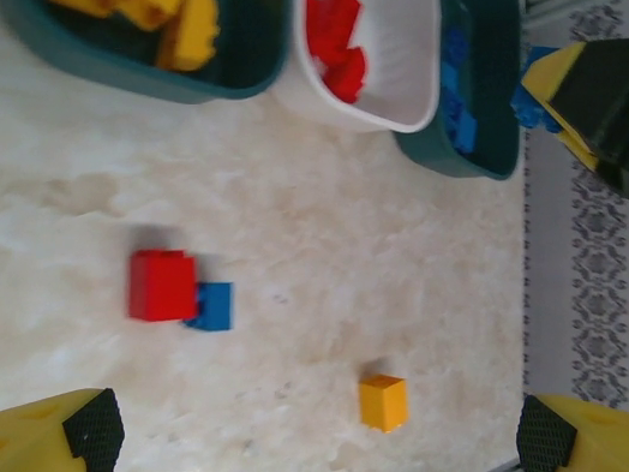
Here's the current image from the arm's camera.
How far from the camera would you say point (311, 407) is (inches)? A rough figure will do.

16 inches

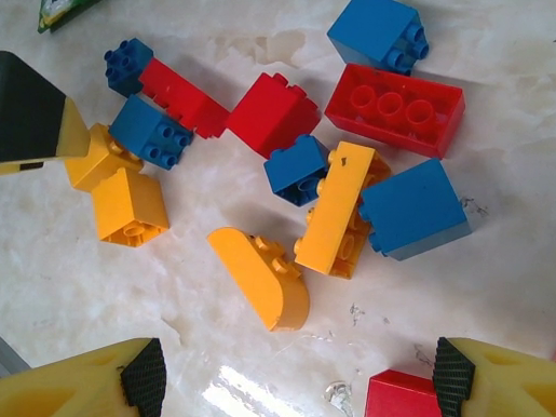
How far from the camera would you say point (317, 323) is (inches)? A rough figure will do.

9 inches

